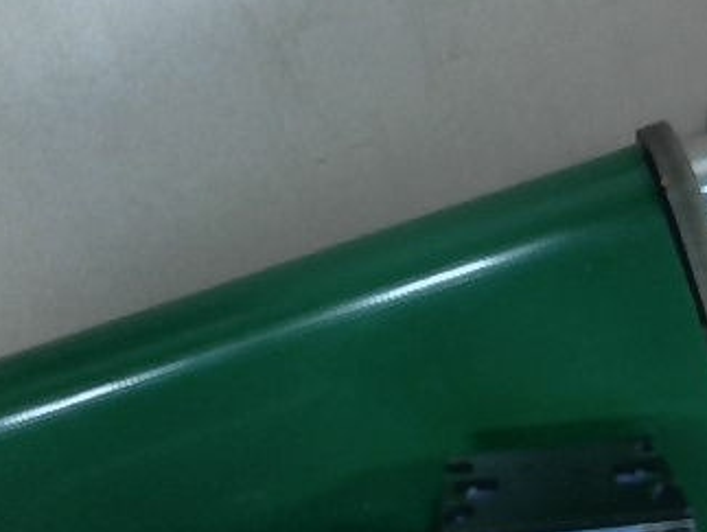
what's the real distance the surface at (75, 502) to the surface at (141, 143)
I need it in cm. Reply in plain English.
About 9.4 centimetres.
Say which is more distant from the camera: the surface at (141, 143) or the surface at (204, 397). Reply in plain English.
The surface at (141, 143) is further.
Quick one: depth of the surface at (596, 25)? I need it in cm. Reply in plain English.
Somewhere near 22.6 centimetres.
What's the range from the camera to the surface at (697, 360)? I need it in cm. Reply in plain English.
Maybe 16.7 centimetres.
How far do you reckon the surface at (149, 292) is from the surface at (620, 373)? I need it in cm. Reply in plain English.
12.9 centimetres
